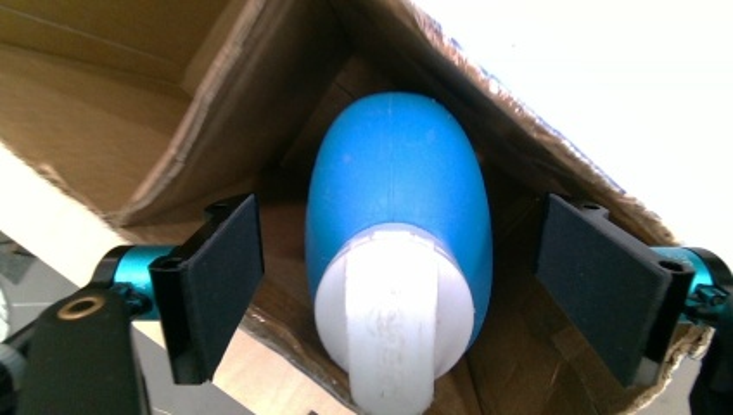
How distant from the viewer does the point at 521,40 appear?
24.0cm

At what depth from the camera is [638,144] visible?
9.65 inches

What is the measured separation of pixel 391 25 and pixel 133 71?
0.605 feet

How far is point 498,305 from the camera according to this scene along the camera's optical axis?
0.671ft

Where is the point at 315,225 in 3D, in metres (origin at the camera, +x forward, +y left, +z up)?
(0.100, 0.014, -0.005)

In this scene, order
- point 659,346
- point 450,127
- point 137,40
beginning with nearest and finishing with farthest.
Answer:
point 659,346
point 450,127
point 137,40

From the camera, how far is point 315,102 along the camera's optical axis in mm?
241

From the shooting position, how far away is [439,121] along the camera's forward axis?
10.2 centimetres

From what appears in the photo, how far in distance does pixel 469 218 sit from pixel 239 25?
7.6cm

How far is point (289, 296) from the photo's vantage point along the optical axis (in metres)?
0.133

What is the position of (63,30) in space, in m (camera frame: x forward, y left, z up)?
(0.166, 0.135, 0.079)

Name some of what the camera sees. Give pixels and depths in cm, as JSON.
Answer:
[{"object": "blue bottle", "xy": [398, 199], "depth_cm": 8.9}]

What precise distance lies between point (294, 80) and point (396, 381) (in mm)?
137

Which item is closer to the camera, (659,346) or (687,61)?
(659,346)

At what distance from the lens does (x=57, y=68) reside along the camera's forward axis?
0.162 metres

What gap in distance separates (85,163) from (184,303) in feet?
0.294

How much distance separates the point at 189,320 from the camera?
6.9 cm

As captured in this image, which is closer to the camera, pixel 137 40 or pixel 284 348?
pixel 284 348
